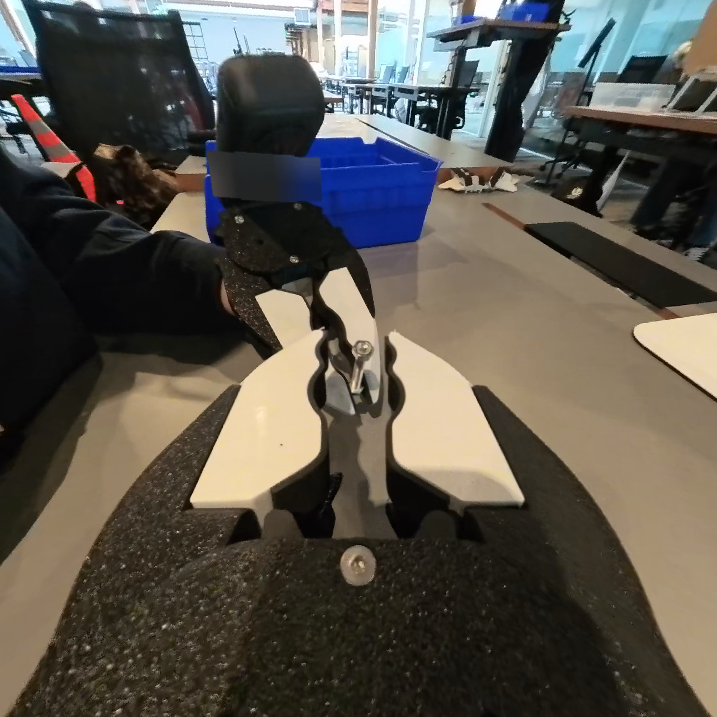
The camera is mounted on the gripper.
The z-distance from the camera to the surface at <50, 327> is 0.216 m.
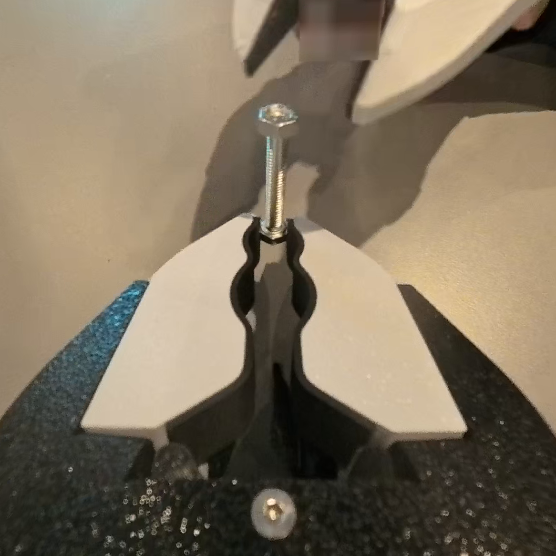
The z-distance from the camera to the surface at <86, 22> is 0.230 m.
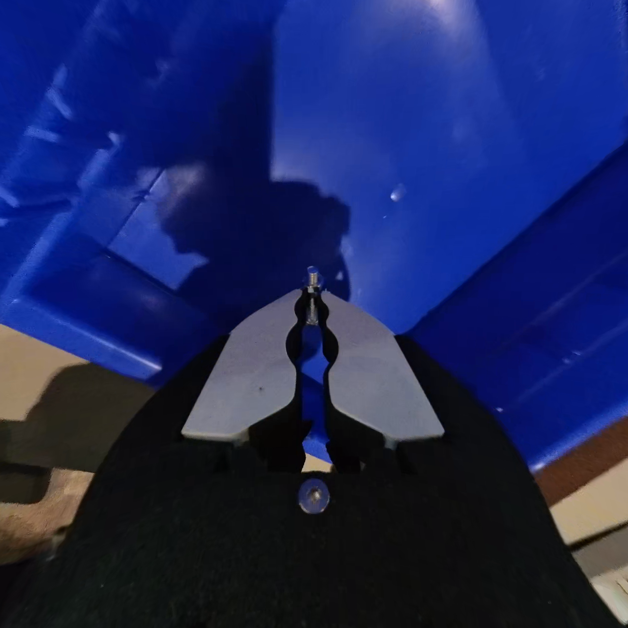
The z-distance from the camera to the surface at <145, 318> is 0.125 m.
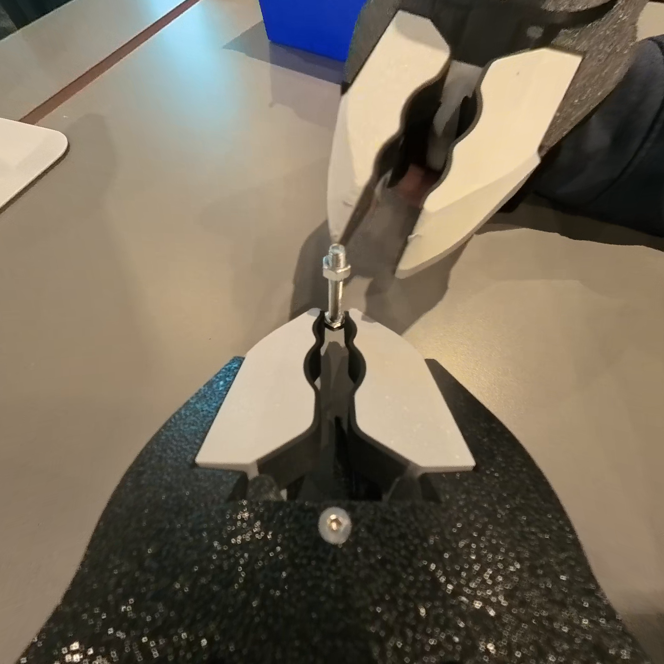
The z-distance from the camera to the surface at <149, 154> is 0.246 m.
